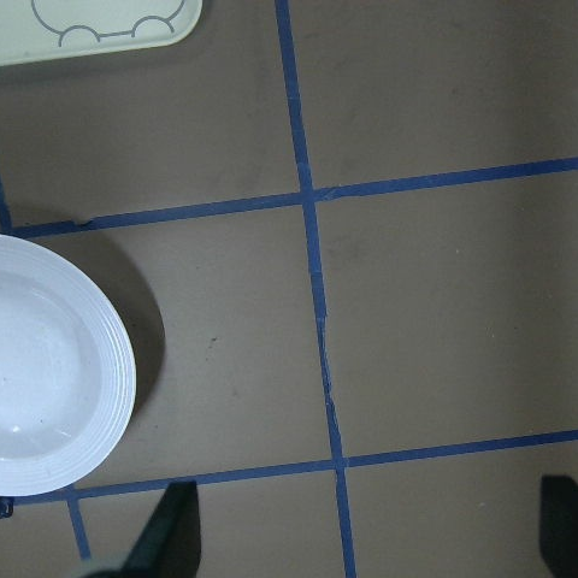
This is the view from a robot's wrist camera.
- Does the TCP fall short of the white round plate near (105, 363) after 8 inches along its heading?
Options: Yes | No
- Yes
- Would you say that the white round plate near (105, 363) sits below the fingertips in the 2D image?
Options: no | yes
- no
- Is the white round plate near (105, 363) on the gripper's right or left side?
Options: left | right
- left
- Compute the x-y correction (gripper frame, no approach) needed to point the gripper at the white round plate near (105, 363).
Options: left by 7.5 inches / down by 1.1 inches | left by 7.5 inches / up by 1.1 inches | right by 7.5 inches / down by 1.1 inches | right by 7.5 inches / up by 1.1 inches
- left by 7.5 inches / down by 1.1 inches
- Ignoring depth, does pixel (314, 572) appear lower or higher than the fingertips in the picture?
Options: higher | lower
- lower
